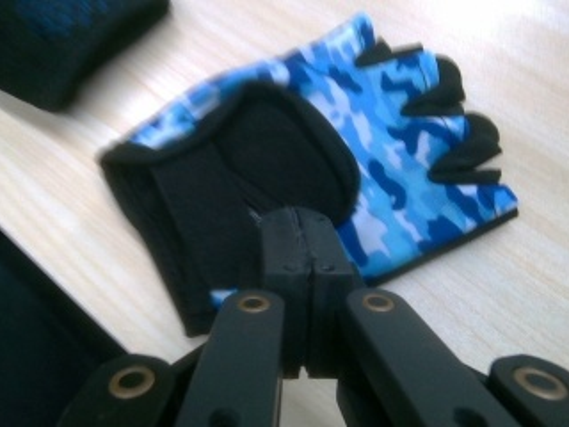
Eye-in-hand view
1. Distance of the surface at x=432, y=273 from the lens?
around 12.6 cm
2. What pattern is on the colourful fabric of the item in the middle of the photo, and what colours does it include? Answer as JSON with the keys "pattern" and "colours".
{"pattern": "camouflage", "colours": ["blue", "light blue", "white"]}
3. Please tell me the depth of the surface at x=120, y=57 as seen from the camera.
around 15.1 cm
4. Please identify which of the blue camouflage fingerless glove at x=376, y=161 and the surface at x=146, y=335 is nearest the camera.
the surface at x=146, y=335
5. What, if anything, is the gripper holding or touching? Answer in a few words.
The black cuff area of a glove
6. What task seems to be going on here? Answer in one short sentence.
The gripper seems to be picking up or handling a fingerless glove on a table.
